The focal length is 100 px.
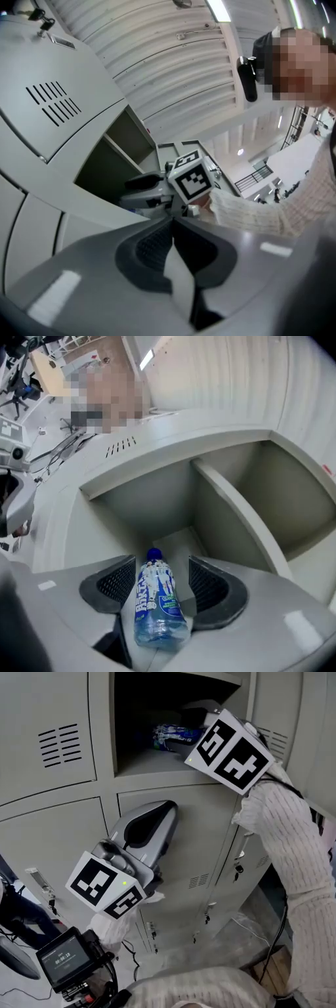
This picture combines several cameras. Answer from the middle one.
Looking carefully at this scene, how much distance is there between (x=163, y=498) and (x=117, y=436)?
20.6 cm

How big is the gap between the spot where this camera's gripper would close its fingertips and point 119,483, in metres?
0.106

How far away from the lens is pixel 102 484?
0.124 metres

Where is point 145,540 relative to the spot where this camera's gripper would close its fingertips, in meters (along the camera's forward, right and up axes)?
(0.256, -0.073, -0.086)

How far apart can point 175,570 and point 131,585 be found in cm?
35.7

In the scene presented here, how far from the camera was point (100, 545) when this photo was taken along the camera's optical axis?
0.382ft

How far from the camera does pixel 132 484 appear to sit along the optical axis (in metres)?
0.177

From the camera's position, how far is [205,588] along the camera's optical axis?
0.076m

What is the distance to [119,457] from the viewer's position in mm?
129

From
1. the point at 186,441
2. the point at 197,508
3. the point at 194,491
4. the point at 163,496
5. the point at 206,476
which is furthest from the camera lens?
the point at 197,508

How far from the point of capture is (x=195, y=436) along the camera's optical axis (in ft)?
0.419

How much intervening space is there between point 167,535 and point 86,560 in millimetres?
400

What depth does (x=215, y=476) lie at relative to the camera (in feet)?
0.490

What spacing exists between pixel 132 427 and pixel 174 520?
33.0 cm

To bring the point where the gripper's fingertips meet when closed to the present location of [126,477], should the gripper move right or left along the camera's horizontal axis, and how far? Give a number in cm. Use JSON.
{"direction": "left", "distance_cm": 4.6}

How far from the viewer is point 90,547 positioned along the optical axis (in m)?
0.097

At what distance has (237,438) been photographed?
0.143 metres

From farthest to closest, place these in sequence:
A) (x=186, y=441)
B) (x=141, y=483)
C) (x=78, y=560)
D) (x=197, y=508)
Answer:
(x=197, y=508) → (x=141, y=483) → (x=186, y=441) → (x=78, y=560)

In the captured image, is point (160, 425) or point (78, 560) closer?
point (78, 560)

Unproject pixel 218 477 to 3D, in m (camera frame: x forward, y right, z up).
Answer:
(0.148, 0.082, 0.042)

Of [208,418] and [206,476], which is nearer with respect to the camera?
[206,476]

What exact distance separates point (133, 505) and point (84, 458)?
0.552ft

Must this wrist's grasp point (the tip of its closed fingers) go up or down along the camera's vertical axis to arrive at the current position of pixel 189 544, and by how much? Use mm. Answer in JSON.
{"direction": "down", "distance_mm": 131}

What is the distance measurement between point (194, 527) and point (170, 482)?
1.067ft

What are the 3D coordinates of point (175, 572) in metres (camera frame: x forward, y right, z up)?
(0.378, 0.036, -0.296)

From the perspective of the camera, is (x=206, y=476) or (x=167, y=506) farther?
(x=167, y=506)

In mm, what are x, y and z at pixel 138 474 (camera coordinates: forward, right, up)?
(134, -42, 43)
